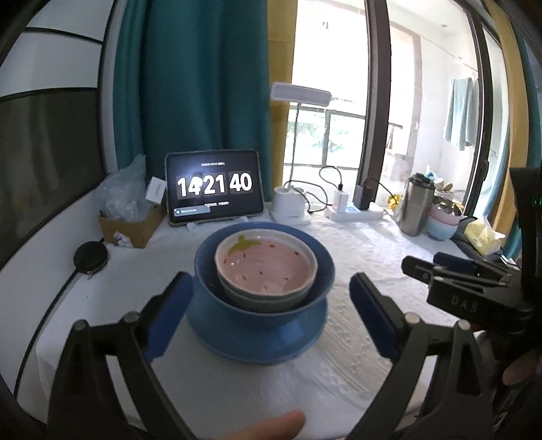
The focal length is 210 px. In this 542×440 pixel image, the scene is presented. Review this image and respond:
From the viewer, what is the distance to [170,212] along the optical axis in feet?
1.50

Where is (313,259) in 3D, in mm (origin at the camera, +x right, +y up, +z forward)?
(54, -53, 252)

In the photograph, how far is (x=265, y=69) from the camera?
41.1 cm

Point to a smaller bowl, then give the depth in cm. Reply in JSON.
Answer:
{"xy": [268, 267], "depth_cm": 26.8}

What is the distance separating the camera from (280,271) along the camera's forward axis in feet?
0.86

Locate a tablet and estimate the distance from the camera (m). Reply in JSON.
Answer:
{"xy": [214, 187], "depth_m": 0.504}

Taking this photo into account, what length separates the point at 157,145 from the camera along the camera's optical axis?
50.2cm

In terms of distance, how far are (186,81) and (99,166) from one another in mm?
309

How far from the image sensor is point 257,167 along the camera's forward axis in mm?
551

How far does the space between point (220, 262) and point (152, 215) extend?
0.27 meters

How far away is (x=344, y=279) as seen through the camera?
35.7 centimetres

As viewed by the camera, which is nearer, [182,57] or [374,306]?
[374,306]

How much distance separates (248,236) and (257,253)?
28 millimetres

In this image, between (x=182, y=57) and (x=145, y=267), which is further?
(x=182, y=57)

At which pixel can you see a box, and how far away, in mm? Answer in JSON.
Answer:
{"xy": [130, 225], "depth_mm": 355}

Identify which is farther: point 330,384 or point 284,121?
point 284,121

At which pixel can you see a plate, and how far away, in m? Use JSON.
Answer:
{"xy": [237, 342], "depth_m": 0.220}

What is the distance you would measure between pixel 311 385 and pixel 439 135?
114.07 inches

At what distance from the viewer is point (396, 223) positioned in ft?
1.83

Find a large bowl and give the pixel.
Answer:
(318,271)

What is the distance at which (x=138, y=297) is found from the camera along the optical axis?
27.3 cm

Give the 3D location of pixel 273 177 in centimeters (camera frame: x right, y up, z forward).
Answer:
(1.0, 11.4, 59.8)
